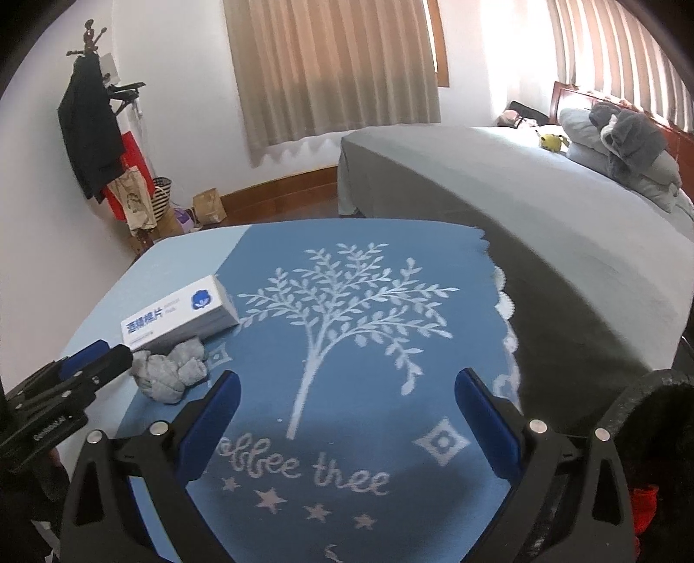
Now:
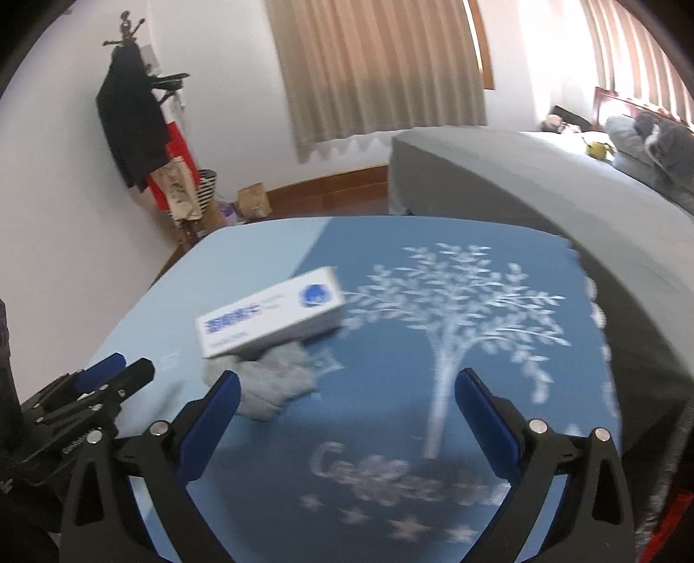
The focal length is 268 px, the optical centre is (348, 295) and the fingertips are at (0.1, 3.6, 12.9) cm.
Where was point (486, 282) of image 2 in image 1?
[375, 278]
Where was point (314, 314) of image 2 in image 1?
[199, 315]
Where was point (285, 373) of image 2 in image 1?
[182, 364]
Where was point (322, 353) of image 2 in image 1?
[219, 347]
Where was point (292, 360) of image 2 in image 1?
[190, 354]
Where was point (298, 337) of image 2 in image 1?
[198, 335]
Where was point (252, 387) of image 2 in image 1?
[156, 375]
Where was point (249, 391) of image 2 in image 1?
[154, 378]
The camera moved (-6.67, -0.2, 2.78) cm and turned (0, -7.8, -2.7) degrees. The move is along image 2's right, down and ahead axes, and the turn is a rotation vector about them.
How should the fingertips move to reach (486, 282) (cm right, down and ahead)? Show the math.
Match in image 1: (375, 278)
Lens distortion: too large to triangulate
Estimated depth ≈ 22.4 cm
Right of the camera ≈ 12.8 cm
Down from the camera ≈ -1.2 cm
From the fingertips = (right, down, depth) - fingertips = (12.8, -1.2, 22.4) - (0.1, 3.6, 12.9) = (12.7, -4.8, 9.5) cm
Would closing now pinch that exact spot? no
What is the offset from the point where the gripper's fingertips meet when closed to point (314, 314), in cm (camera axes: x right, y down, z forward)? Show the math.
Match in image 1: (199, 315)
Lens distortion: too large to triangulate
Estimated depth ≈ 16.8 cm
Right of the camera = (x - centre x) * depth / focal length = (314 - 348) * 16.8 / 268 = -2.1 cm
Down from the camera = (y - centre y) * depth / focal length = (314 - 295) * 16.8 / 268 = 1.2 cm
From the fingertips = (right, down, depth) - fingertips = (-2.1, 1.2, 16.8) - (0.1, 3.6, 12.9) = (-2.2, -2.4, 3.9) cm
Would closing now pinch that exact spot? no
